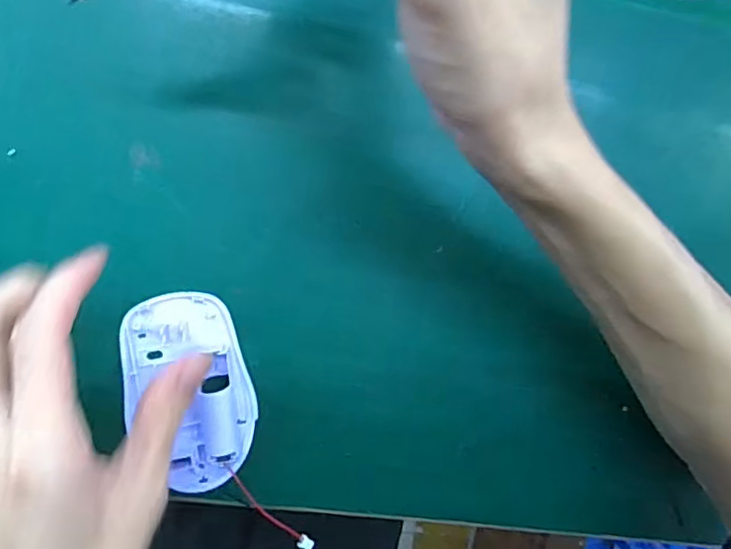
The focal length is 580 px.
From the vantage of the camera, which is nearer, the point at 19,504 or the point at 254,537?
the point at 19,504

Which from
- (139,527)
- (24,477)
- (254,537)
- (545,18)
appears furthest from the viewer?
(254,537)

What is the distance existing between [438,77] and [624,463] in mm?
274

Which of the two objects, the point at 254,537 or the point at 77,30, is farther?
the point at 254,537

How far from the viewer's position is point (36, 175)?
0.899 ft

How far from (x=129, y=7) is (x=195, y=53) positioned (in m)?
0.036

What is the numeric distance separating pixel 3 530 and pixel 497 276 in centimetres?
24.4

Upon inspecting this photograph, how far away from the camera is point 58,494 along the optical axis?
0.198 meters

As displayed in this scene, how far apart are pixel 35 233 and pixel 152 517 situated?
0.475 ft

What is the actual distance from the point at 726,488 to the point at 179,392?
25.4cm

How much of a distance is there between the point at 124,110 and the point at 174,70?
3.1cm

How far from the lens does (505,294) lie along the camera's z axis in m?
0.325

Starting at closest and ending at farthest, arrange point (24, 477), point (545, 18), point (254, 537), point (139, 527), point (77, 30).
1. point (545, 18)
2. point (24, 477)
3. point (139, 527)
4. point (77, 30)
5. point (254, 537)

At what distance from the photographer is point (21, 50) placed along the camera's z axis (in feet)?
0.870

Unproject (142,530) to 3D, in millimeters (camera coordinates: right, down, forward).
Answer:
(-87, 98, 232)

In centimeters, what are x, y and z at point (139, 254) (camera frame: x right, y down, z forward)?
(-11.3, -1.1, 28.7)

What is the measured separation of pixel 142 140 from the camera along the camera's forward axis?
28.0cm

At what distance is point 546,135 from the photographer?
17.9cm

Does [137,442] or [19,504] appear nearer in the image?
[19,504]

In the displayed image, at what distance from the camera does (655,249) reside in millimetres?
211

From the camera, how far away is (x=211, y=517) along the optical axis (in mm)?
376

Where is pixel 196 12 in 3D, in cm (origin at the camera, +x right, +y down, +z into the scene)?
(-8.3, -12.9, 27.3)

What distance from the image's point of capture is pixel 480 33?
146mm
